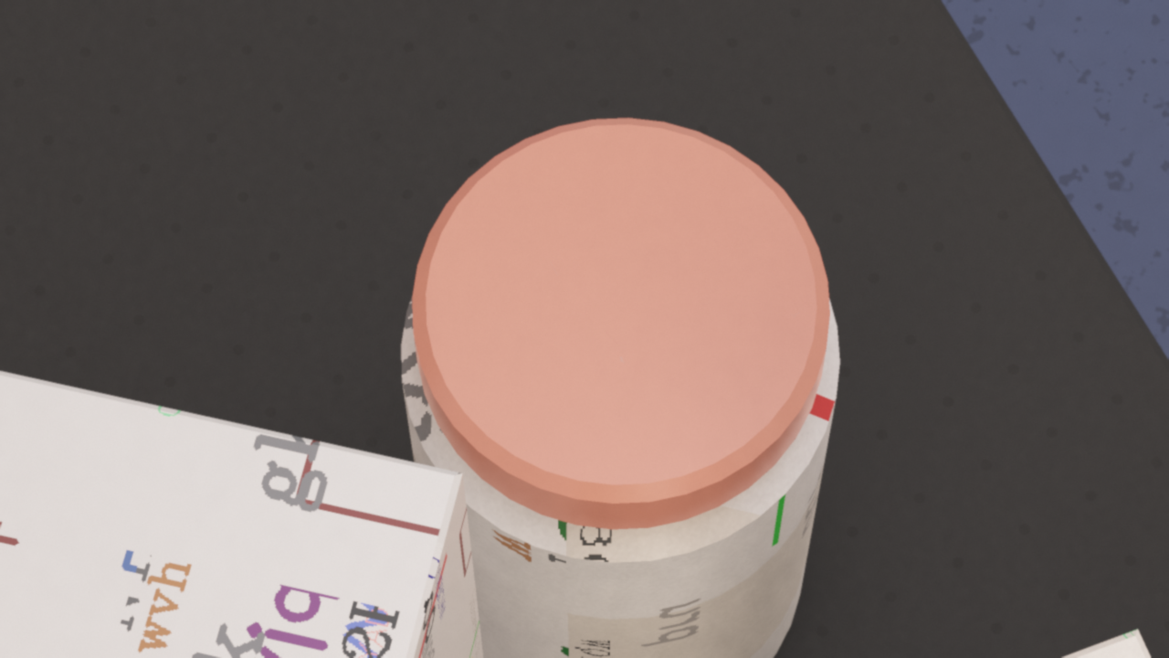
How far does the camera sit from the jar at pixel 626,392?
It's roughly 18.0 inches from the lens.
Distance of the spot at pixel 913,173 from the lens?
I'd estimate 23.7 inches.
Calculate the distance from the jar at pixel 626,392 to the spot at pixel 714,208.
~1.2 inches
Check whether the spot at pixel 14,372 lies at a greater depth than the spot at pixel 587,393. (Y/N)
Y
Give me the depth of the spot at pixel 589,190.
Around 18.5 inches.
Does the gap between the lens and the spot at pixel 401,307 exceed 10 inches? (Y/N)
Y
